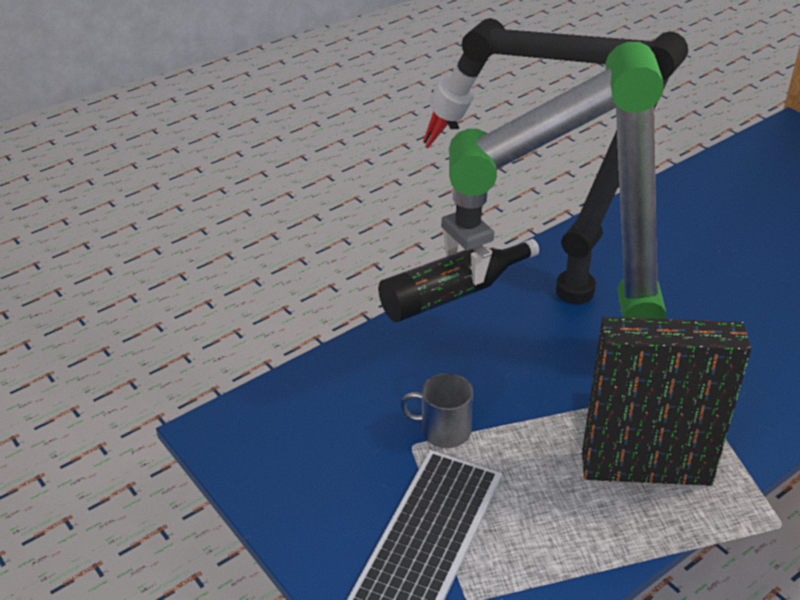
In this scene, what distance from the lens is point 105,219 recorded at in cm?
369.3

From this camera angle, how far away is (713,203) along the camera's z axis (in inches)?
90.91

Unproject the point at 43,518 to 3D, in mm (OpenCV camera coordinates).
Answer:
(-926, 568, 2679)

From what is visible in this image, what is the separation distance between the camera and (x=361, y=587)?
153.9 centimetres

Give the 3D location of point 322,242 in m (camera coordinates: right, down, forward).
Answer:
(-0.269, -0.199, 3.573)

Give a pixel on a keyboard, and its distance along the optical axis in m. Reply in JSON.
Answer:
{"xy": [429, 532], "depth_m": 1.610}

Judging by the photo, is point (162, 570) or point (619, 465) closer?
point (619, 465)

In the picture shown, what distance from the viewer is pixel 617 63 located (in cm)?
151.8

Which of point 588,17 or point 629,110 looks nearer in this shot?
point 629,110

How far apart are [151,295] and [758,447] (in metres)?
2.162

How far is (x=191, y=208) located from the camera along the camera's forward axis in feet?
12.265

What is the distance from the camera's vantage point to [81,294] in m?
3.373

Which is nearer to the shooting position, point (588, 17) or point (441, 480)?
point (441, 480)

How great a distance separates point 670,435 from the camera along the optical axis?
1.624 m

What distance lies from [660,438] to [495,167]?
1.642ft

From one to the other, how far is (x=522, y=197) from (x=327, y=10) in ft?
5.407

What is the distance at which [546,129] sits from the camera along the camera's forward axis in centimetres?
156.7

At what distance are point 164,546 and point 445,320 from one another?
1075mm

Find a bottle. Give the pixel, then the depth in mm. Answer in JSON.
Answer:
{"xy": [444, 280], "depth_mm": 1729}
